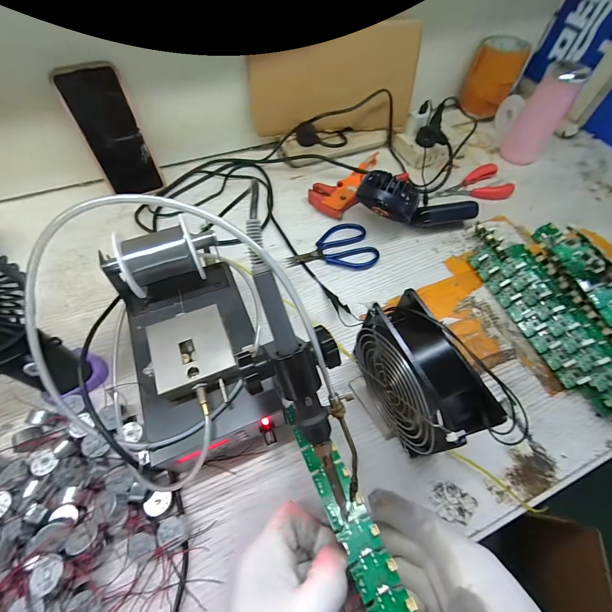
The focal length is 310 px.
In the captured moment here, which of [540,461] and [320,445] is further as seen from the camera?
[540,461]

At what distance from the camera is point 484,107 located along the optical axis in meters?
0.60

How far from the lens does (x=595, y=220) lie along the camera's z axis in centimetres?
47.8

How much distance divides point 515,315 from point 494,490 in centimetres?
20.5

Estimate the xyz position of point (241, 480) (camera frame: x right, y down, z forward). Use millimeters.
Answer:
(-63, 169, 300)

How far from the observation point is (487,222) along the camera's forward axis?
0.48m

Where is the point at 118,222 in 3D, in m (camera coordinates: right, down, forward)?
(-0.289, -0.128, 0.477)

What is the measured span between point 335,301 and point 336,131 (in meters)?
0.34

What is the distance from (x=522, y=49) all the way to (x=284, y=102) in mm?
429

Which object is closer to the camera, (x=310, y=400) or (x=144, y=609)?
(x=310, y=400)

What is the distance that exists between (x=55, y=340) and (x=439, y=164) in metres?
0.59

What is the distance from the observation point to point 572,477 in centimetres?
30.4

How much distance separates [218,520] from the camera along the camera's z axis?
0.28 meters

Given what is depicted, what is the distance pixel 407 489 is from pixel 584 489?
116.4 centimetres

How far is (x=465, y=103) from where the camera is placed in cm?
60.3

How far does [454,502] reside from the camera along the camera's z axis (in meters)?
0.29

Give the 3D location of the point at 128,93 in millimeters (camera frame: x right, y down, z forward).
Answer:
(-241, -288, 421)

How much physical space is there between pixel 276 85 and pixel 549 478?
0.73 metres

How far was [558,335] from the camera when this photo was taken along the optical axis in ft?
1.16

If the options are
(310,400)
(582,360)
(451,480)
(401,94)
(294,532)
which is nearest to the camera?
(310,400)

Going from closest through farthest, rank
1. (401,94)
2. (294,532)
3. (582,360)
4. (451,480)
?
1. (294,532)
2. (451,480)
3. (582,360)
4. (401,94)

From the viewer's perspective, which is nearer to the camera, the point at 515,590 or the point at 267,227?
the point at 515,590

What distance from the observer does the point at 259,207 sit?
0.49 m
